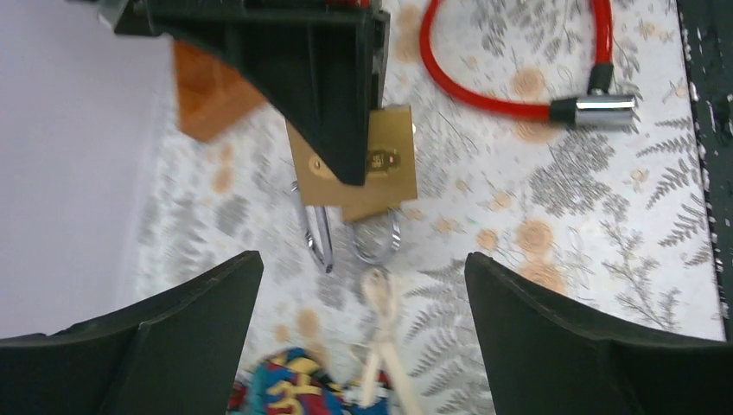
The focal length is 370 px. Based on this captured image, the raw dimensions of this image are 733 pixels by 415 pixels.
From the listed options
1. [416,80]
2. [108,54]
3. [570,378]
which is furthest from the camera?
[108,54]

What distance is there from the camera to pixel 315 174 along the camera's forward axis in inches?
7.83

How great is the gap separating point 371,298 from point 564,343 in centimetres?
30.7

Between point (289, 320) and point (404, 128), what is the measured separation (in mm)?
309

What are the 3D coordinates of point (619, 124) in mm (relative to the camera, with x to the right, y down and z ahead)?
(203, -70, 297)

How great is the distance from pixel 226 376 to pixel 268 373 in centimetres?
29.0

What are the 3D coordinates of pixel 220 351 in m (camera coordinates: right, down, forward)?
(-0.044, 0.042, 0.110)

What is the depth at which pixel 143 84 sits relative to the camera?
0.651 m

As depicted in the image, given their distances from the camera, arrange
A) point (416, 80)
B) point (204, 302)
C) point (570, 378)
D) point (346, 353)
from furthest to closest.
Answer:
point (416, 80) → point (346, 353) → point (204, 302) → point (570, 378)

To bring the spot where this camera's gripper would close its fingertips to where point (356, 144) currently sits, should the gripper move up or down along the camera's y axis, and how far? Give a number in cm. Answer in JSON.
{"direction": "up", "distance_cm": 5.1}

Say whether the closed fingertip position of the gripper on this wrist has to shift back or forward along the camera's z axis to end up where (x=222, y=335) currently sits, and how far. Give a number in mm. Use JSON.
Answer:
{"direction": "back", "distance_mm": 38}

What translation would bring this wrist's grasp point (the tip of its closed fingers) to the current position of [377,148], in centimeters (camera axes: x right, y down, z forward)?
(0.7, -5.0, 3.7)

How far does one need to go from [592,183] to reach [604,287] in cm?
8.4

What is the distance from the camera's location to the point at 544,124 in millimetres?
333

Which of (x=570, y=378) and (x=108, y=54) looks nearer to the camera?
(x=570, y=378)

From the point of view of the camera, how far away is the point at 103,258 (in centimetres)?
57.8

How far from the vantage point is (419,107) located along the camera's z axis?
39.9cm

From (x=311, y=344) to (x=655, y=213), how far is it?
1.101 ft

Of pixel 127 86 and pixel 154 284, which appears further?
pixel 127 86

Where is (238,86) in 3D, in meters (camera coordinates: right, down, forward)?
(-0.171, -0.164, 0.485)

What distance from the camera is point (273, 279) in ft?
1.458

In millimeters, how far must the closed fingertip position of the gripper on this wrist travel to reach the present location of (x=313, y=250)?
284

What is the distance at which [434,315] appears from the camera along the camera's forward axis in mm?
344

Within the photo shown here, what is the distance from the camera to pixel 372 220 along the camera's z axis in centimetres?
39.6

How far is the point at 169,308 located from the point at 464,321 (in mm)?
286

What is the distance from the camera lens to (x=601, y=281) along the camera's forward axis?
287 millimetres

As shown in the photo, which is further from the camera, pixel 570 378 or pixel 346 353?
pixel 346 353
